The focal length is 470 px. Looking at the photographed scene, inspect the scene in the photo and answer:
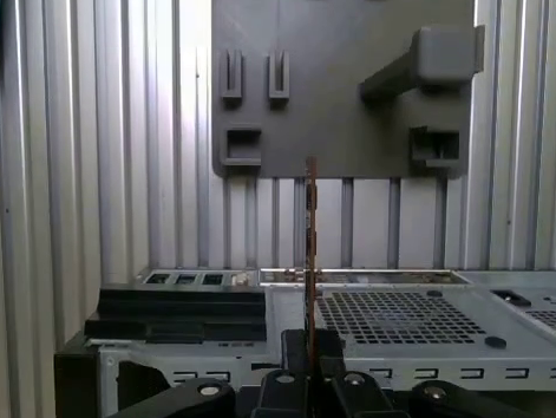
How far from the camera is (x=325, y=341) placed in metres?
0.147

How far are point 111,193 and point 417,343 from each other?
9.98 inches

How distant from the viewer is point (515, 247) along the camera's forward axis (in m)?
0.392

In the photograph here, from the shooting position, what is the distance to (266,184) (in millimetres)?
374

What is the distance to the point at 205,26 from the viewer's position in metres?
0.359

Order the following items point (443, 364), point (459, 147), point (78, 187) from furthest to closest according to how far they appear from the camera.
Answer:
point (78, 187)
point (459, 147)
point (443, 364)

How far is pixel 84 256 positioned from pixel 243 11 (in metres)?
0.230

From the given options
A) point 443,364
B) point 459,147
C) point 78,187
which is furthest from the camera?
point 78,187

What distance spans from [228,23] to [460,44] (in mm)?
186

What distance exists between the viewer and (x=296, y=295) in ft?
1.025

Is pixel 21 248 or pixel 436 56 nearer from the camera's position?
pixel 436 56

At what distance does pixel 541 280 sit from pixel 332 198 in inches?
7.33

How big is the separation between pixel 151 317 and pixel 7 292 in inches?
8.14

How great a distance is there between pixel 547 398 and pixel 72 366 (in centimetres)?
25.6

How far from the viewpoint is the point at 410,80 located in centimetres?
25.8

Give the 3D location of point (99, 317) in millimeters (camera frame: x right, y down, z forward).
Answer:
(-90, 54, 233)

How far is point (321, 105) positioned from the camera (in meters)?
0.364

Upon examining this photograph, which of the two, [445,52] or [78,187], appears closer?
[445,52]

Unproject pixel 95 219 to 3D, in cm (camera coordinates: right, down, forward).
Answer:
(-14.6, 0.8, 36.9)

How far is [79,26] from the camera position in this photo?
35.3 cm

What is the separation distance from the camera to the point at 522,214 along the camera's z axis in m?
0.390

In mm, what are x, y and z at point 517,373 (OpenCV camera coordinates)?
(115, 79, 224)

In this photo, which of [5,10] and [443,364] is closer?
[443,364]
